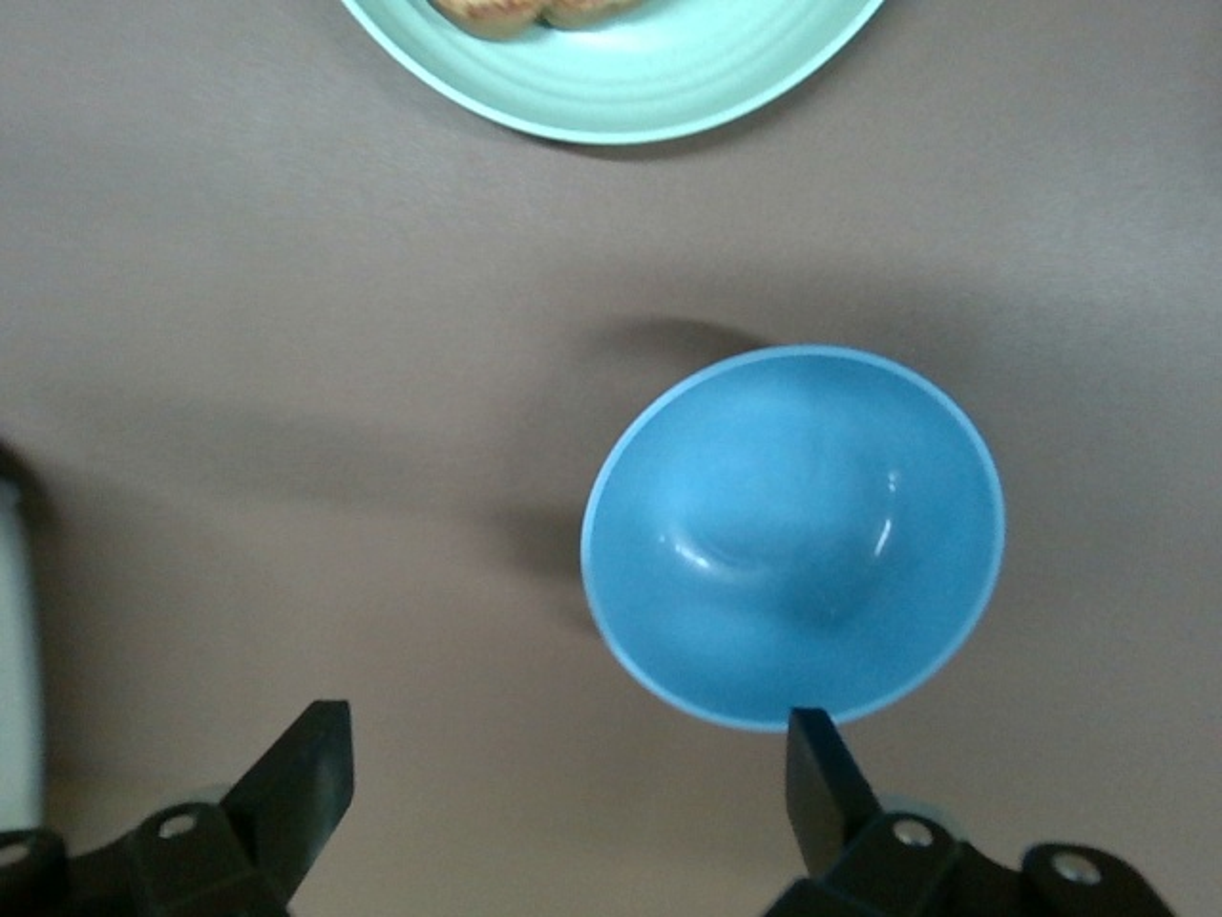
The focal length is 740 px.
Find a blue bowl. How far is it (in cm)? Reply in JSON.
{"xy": [795, 526], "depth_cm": 28.9}
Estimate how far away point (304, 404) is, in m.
0.282
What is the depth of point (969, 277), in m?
0.263
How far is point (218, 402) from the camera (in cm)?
28.2
